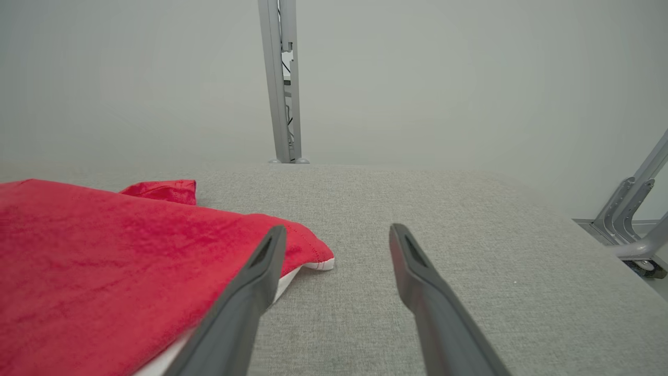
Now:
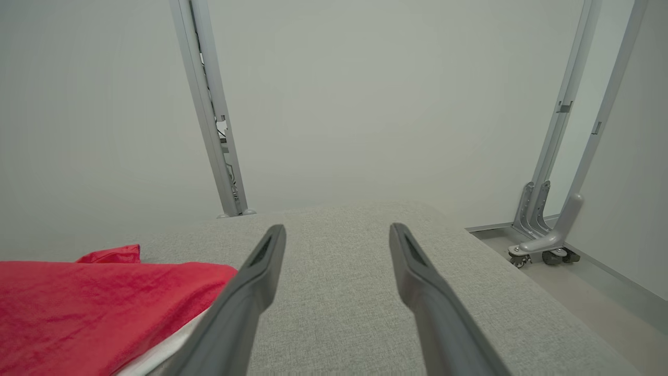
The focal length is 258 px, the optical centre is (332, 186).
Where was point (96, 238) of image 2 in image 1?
[149, 164]
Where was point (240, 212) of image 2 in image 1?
[292, 159]
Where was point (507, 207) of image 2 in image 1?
[594, 202]
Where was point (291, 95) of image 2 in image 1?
[373, 26]
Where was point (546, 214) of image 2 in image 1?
[636, 217]
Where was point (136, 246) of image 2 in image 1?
[192, 182]
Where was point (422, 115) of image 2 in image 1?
[528, 73]
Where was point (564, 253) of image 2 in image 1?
[651, 266]
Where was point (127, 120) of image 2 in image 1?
[186, 37]
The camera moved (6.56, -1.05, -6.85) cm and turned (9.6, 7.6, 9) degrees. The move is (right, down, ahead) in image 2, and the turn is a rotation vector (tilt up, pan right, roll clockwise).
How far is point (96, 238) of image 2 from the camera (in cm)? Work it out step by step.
Same point in image 1: (149, 164)
Lens distortion: too large to triangulate
Depth ≈ 40.4 cm
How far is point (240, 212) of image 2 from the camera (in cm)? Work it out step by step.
Same point in image 1: (292, 159)
Lens distortion: small
Without the rotation = (292, 159) rotated by (-9.6, -7.6, -9) degrees = (256, 212)
Shift in x = 256 - 240 = 16 px
Pixels from centre = 256 - 332 = -76 px
Depth = (focal length · move right - pixels from centre · move ahead) / shift = (258 · 6.56 - (-76) · (-6.85)) / 16 = (1692.48 - 520.6) / 16 = 1171.88 / 16 = 73.2 cm
